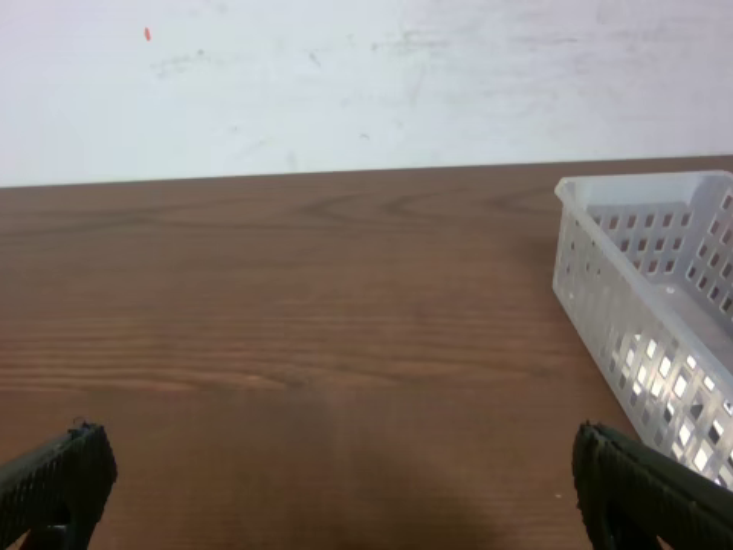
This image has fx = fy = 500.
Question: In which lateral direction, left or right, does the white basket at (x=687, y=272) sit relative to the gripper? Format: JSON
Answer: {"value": "right"}

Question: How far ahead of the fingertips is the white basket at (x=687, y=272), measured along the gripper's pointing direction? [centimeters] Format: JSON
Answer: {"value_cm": 27.8}

